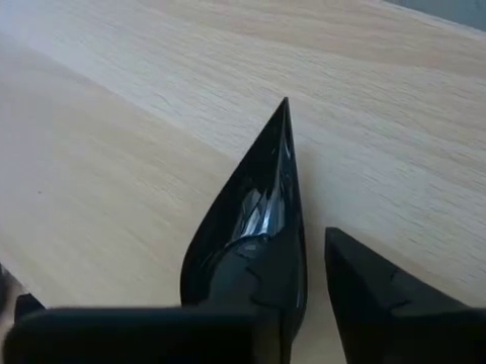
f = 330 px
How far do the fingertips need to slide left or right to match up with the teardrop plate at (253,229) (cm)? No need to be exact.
Left by 2 cm.
